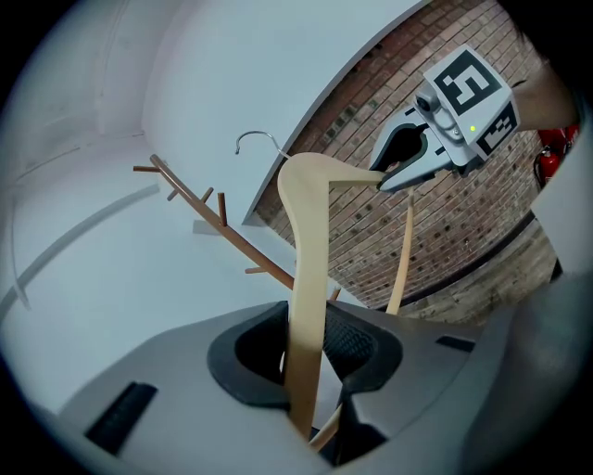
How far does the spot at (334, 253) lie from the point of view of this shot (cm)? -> 93.0 centimeters
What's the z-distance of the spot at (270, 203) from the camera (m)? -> 0.905 meters
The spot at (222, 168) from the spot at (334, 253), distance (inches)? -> 34.8 inches
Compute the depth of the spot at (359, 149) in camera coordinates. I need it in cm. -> 56.2 centimeters
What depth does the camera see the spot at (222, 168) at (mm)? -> 703 millimeters
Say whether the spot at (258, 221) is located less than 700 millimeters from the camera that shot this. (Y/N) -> N
